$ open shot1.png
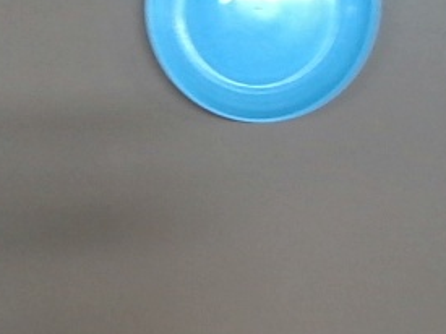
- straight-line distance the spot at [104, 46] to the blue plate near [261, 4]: 14.5 cm
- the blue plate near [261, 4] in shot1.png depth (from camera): 55.3 cm
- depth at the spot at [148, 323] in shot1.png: 61.9 cm
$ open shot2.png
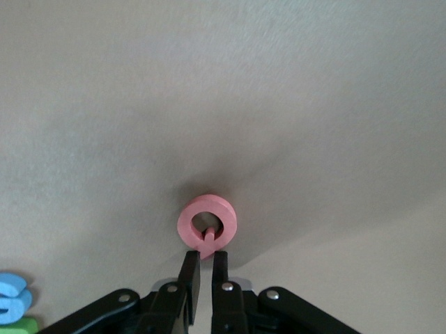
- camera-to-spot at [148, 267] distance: 16.3 cm
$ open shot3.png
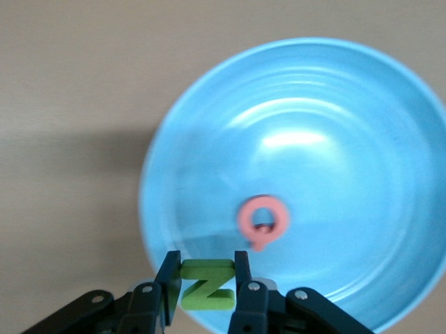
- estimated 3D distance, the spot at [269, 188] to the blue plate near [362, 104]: 8.0 cm
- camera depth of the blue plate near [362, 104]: 17.2 cm
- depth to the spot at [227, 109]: 16.9 cm
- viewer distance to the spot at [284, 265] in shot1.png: 61.1 cm
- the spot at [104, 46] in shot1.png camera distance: 56.2 cm
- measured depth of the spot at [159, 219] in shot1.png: 59.7 cm
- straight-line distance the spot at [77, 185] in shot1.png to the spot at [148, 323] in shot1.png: 15.4 cm
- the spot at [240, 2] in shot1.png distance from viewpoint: 55.2 cm
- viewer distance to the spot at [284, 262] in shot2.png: 16.5 cm
